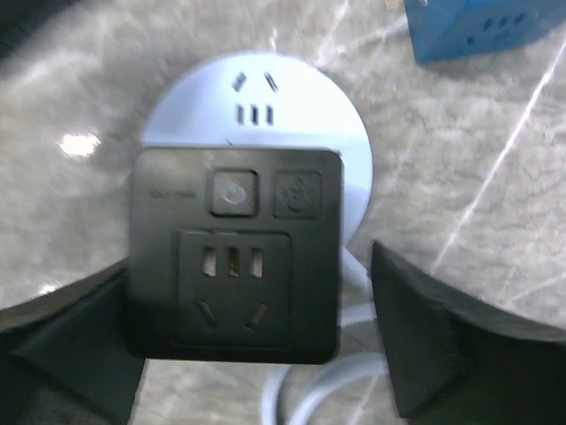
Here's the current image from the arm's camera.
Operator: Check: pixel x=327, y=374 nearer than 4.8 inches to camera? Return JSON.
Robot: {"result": false}
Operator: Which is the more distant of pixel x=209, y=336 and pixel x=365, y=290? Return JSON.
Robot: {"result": "pixel x=365, y=290"}
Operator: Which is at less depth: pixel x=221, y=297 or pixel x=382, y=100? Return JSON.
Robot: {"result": "pixel x=221, y=297"}
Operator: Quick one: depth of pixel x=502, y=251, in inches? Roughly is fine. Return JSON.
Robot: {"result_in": 7}
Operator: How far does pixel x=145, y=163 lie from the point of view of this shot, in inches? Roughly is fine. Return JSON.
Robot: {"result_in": 4}
